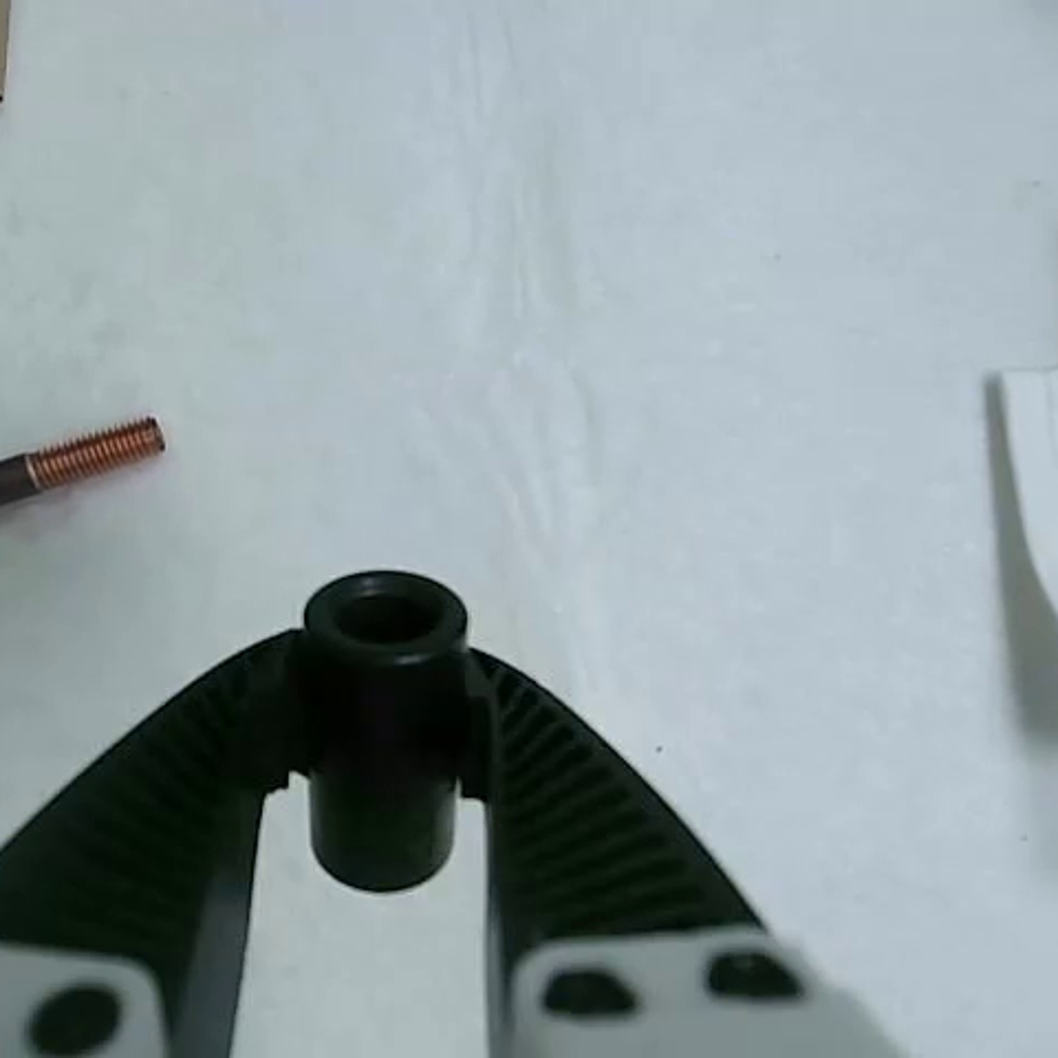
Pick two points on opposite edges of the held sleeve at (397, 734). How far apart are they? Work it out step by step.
Real size ≈ 4.3 cm
Edges: (393, 571), (401, 888)
Size in the image = √((401 - 393)² + (888 - 571)²) = 317 px
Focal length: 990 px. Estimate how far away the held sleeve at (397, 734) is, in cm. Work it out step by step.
Distance = focal length · real size / size in the image = 990 · 4.3 / 317 = 13.4 cm
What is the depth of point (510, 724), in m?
0.118
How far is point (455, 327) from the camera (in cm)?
23.6
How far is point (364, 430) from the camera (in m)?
0.233
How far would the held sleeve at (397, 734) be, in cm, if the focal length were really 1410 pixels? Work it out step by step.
Distance = focal length · real size / size in the image = 1410 · 4.3 / 317 = 19.1 cm
